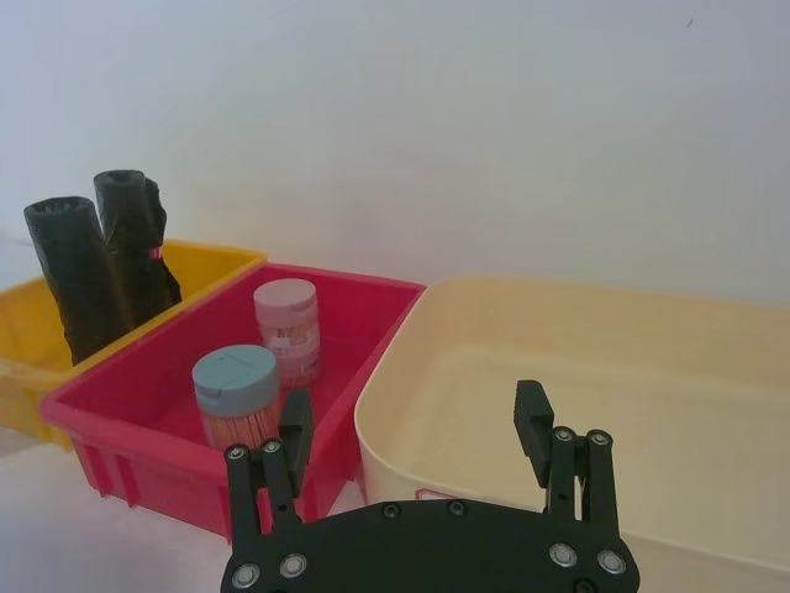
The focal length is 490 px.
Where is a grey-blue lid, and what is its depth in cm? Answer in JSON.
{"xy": [235, 379], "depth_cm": 28.3}
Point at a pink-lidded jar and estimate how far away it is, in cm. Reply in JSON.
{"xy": [286, 303], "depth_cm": 37.3}
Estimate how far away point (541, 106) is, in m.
0.423
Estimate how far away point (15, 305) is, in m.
0.427
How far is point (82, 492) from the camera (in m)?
0.317
